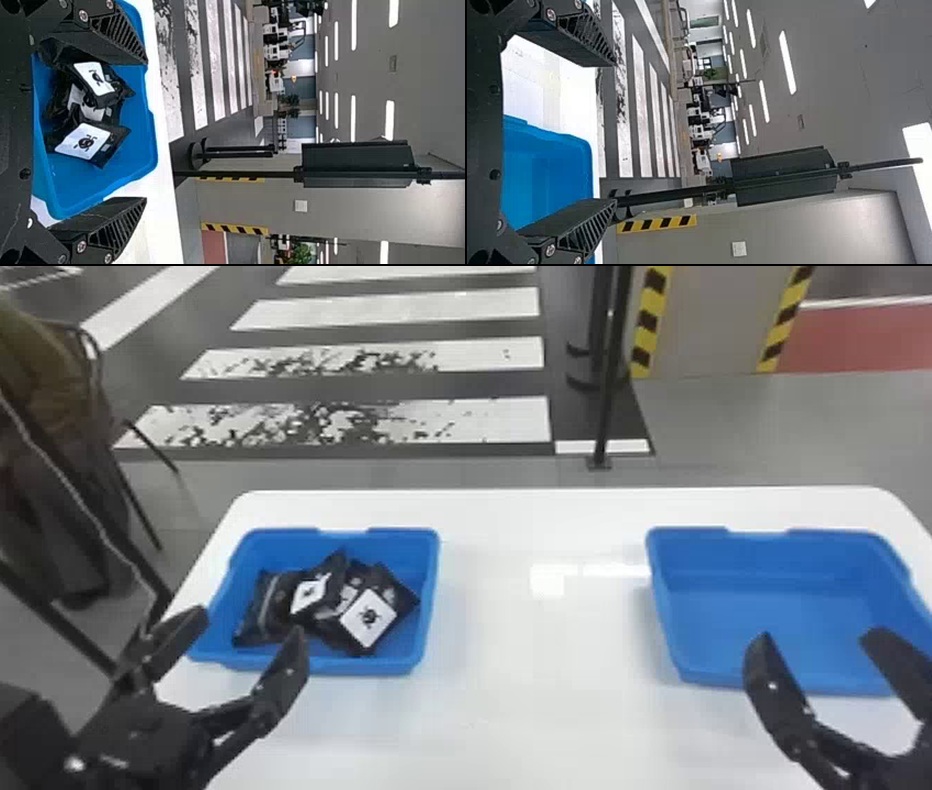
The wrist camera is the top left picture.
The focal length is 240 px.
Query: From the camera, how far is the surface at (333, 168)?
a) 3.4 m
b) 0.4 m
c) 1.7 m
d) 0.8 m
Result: c)
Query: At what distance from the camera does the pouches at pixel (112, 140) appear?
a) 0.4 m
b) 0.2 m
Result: a)
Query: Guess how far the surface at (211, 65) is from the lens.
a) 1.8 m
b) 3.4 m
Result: b)
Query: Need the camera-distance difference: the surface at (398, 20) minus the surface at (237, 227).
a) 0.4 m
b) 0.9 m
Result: b)
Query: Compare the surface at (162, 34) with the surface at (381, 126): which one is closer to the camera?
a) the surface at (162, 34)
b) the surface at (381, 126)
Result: a)
